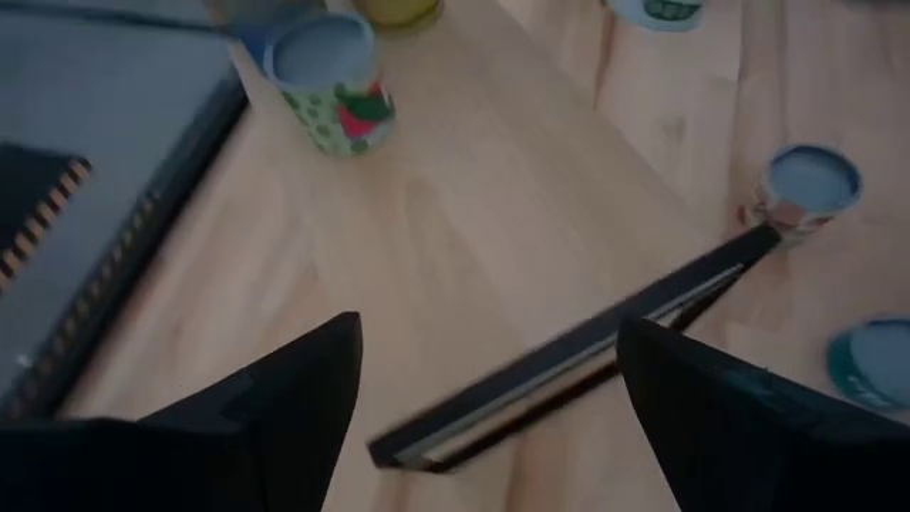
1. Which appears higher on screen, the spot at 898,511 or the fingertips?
The fingertips are higher in the image.
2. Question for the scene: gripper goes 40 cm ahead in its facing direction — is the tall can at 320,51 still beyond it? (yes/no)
no
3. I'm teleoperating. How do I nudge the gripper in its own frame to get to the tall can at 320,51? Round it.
Move 9 cm to the left, 8 cm up and 19 cm forward.
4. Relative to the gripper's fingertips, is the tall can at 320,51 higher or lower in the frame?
In the frame, the tall can at 320,51 appears higher than the gripper's fingertips.
